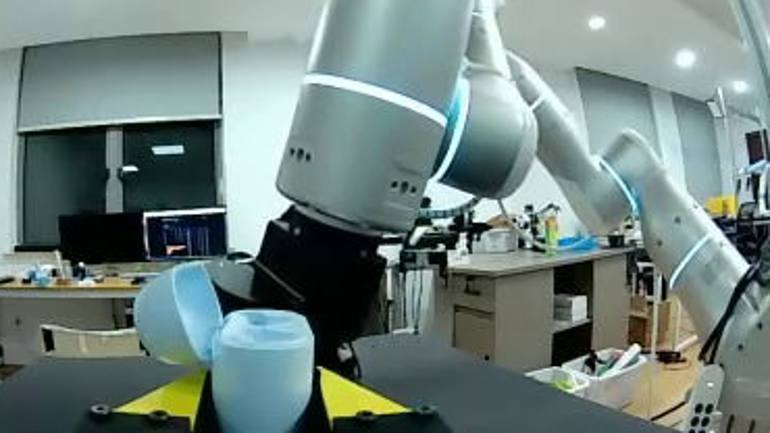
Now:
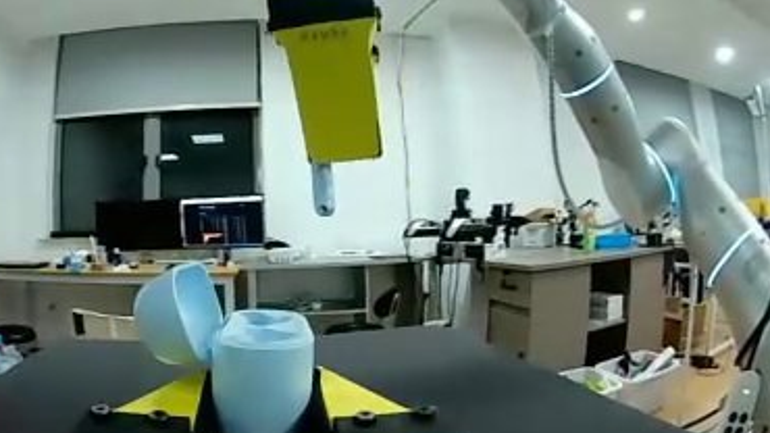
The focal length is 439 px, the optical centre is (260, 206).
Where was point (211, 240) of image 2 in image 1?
[174, 252]
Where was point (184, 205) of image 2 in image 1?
[147, 217]
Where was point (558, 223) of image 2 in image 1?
[520, 228]
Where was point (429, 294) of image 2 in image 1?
[393, 301]
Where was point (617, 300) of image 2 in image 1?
[580, 301]
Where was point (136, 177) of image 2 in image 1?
[99, 190]
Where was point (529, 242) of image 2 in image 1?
[492, 247]
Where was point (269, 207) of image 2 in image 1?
[231, 218]
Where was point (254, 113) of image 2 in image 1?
[216, 124]
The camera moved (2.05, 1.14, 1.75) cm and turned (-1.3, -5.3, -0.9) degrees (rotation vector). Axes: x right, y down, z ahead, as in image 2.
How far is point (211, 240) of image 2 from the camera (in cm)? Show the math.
In image 1: (174, 252)
Lens distortion: small
Without the rotation = (174, 252) rotated by (1.3, 5.3, 0.9) degrees = (215, 240)
Shift in x = 215 - 211 = 4 px, too small to triangulate
Depth: about 278.3 cm
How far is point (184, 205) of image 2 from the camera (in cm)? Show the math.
In image 1: (147, 217)
Lens distortion: small
Without the rotation = (147, 217) rotated by (1.3, 5.3, 0.9) degrees = (189, 205)
Shift in x = 189 - 184 = 5 px, too small to triangulate
Depth: about 279.5 cm
